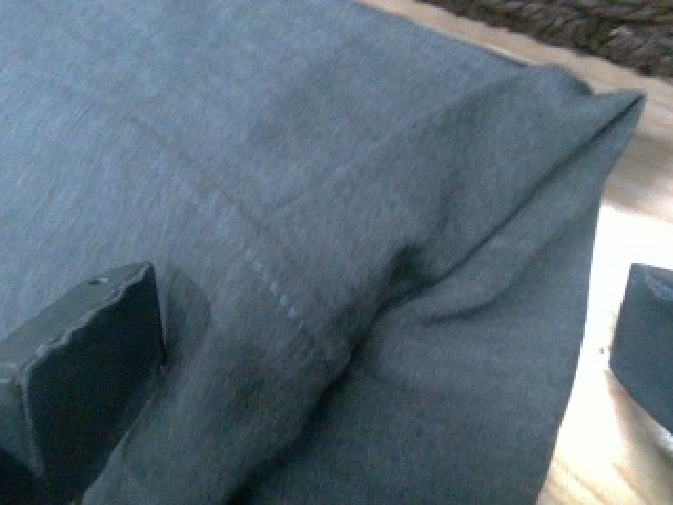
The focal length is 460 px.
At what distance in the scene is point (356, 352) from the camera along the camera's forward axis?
0.092 meters

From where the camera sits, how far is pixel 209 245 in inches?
3.76

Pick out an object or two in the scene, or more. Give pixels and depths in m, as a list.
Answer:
- cloth (406, 274): 0.088 m

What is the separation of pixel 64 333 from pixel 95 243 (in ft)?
0.172

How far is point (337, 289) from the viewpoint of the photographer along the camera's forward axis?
3.38 inches

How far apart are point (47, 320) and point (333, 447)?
5.4 centimetres

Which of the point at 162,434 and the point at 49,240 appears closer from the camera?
the point at 162,434

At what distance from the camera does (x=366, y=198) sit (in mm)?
88

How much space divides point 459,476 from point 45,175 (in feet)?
0.420

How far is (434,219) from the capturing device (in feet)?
0.280

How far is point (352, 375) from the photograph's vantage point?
9.1 centimetres

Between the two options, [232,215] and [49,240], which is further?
[49,240]

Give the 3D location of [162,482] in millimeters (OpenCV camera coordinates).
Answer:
(-32, 43, 85)

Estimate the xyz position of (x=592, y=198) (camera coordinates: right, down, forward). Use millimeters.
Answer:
(48, -10, 85)

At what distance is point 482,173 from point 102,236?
8.7cm

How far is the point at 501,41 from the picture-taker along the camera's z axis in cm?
12.4

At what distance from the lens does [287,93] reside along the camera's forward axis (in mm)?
107
